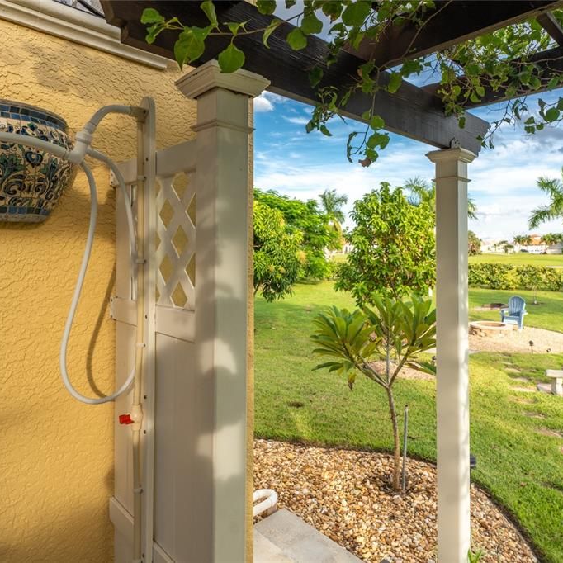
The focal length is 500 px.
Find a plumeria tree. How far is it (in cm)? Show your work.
Pixel: (376, 346)
Edges: (371, 296), (394, 488)
Size in pixels = √((394 - 371)² + (488 - 296)²) = 193 px
True size ≈ 134.0 cm
Distance from the camera = focal length × true size / size in pixels = 500 × 134.0 / 193 = 347.2 cm
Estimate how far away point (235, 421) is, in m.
1.409
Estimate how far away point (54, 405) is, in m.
1.724
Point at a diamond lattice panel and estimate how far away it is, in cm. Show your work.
Pixel: (177, 241)
Edges: (177, 175), (177, 305)
Size in pixels = 305 - 175 = 130 px
True size ≈ 40.9 cm
Distance from the camera = focal length × true size / size in pixels = 500 × 40.9 / 130 = 157.3 cm
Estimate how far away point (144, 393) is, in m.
1.663
